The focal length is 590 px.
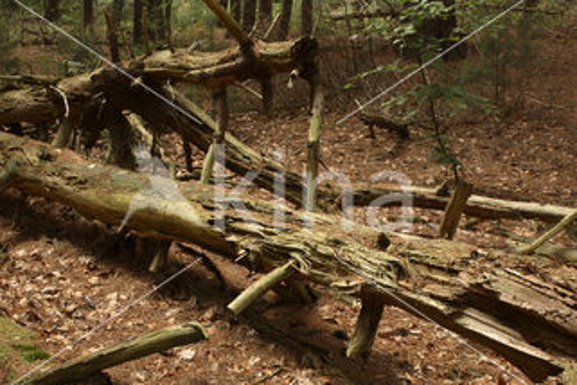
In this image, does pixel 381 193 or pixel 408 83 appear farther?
pixel 408 83

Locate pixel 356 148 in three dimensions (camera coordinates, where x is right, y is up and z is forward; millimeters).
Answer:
(1010, 656, 8887)

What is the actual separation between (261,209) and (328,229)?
628 mm

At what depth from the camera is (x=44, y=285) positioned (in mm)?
5165

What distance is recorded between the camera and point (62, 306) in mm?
4846

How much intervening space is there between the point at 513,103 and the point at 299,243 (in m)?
6.68

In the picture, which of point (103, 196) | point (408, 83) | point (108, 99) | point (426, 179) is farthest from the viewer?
point (408, 83)

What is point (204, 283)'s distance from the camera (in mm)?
5223

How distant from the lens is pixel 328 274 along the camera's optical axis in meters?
3.81

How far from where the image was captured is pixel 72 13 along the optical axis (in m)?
17.9

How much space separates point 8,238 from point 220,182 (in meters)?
2.33

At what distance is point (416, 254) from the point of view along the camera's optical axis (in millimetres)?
3649

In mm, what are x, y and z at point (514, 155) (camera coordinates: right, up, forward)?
(3077, 501, 8189)

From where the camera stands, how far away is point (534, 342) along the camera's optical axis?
10.2 feet

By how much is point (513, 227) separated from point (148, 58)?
429cm

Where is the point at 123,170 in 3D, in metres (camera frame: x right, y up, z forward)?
(-1.56, 0.21, 5.53)

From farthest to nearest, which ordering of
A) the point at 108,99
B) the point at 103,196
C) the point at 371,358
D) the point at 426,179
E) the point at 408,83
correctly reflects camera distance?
the point at 408,83, the point at 426,179, the point at 108,99, the point at 103,196, the point at 371,358

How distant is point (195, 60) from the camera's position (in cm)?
561

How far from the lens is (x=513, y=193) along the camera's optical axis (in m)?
6.56

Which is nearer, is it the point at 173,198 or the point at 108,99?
the point at 173,198

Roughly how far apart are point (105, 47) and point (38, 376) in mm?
10796

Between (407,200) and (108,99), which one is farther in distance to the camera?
(108,99)

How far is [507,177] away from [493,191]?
1562 mm
